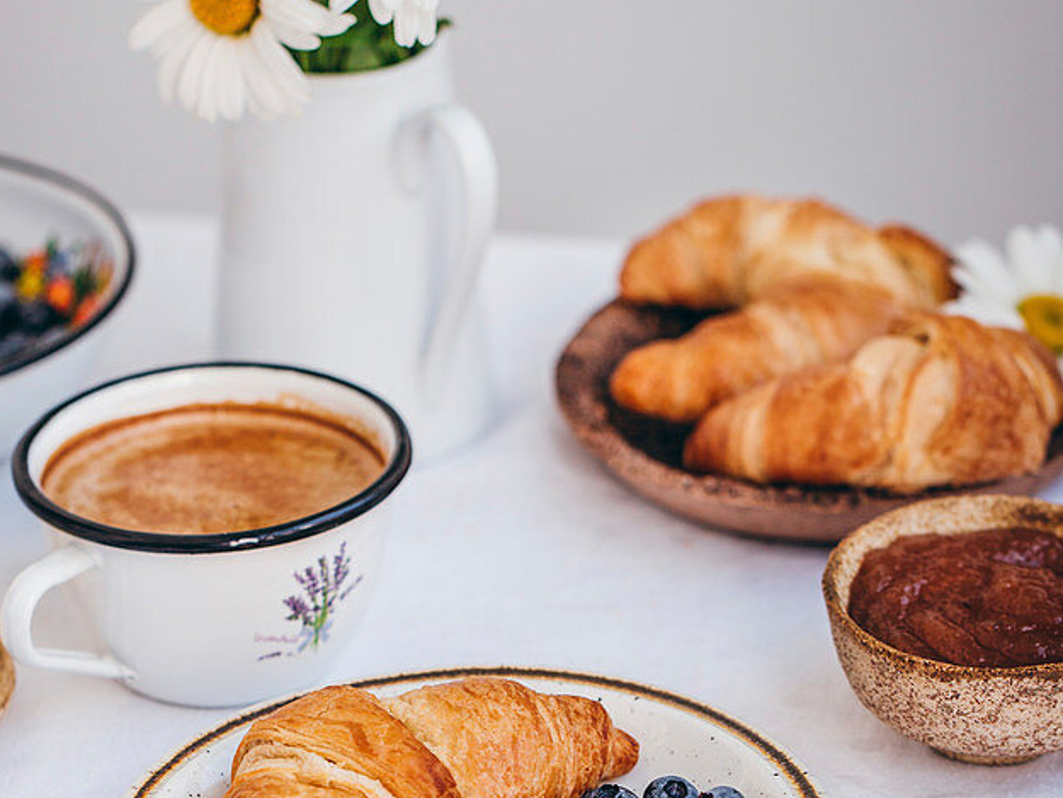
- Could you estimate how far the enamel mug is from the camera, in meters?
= 0.64
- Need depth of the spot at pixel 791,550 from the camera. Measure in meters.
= 0.77
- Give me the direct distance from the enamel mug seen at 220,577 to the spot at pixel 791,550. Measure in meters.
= 0.22
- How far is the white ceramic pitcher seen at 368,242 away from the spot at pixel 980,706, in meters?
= 0.27
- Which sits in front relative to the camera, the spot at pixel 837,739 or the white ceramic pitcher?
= spot at pixel 837,739
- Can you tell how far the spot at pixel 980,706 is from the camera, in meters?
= 0.61
